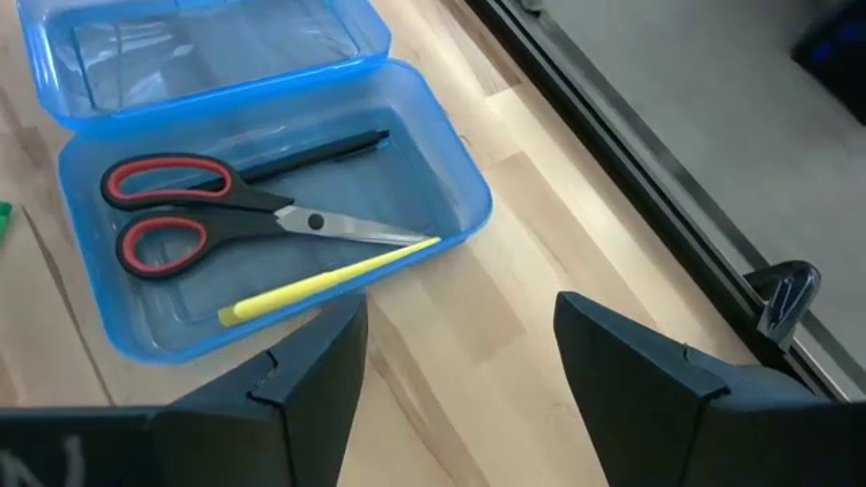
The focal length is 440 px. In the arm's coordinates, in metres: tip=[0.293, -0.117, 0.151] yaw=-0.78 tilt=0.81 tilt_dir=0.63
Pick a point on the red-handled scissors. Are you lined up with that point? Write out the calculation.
Red-handled scissors: pixel (268, 217)
Going straight down, the gripper lands at: (400, 392)
Error right in the picture: about -0.084 m
Error up in the picture: about 0.095 m
Picture right, in the arm's axes = (cos(yaw), sin(yaw)) = (cos(-0.78), sin(-0.78)) = (0.711, -0.703)
Picture up, in the arm's axes = (-sin(yaw), cos(yaw)) = (0.703, 0.711)
Move = error right * picture right + error up * picture up = -0.084 * (0.711, -0.703) + 0.095 * (0.703, 0.711) = (0.007, 0.127) m
Target = tip + move = (0.293, -0.117) + (0.007, 0.127) = (0.300, 0.010) m
Distance to move = sqrt(0.007^2 + 0.127^2) = 0.127 m
Lined up (within 0.02 m)? 0.127 >= 0.02, so no
